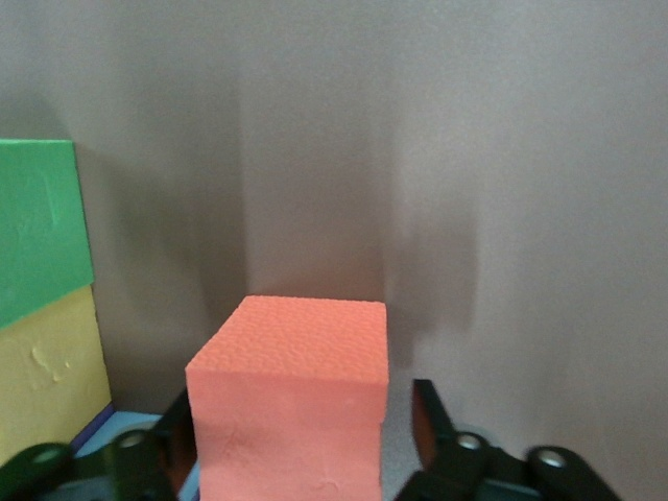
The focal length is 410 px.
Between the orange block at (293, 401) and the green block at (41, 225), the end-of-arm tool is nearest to the orange block.
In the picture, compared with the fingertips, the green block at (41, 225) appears higher.
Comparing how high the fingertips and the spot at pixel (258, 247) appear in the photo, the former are lower.
